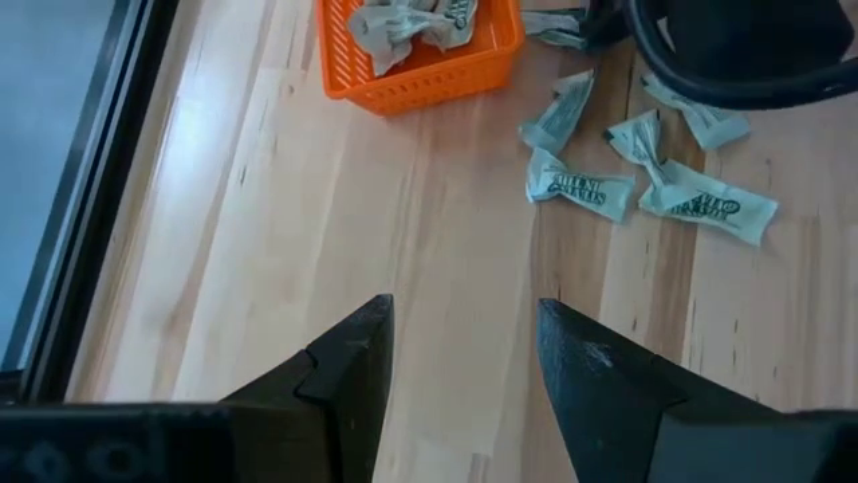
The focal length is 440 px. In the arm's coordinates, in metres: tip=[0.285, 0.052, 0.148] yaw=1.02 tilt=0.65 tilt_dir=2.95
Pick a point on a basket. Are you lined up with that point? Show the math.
Basket: at (439, 75)
Where the gripper would land if lowered straight down: (518, 342)
Offset right in the picture ≈ -0.031 m
Offset up in the picture ≈ 0.140 m
Picture right, in the arm's axes = (cos(yaw), sin(yaw)) = (cos(1.02), sin(1.02)) = (0.523, 0.852)
Picture up, in the arm's axes = (-sin(yaw), cos(yaw)) = (-0.852, 0.523)
Move = offset right · picture right + offset up · picture up = -0.031 · (0.523, 0.852) + 0.140 · (-0.852, 0.523) = (-0.135, 0.047) m
Goal = tip + move = (0.285, 0.052) + (-0.135, 0.047) = (0.150, 0.099) m
Length of the move = √((-0.135)² + 0.047²) = 0.143 m
Lined up (within 0.02 m)? 0.143 ≥ 0.02, so no
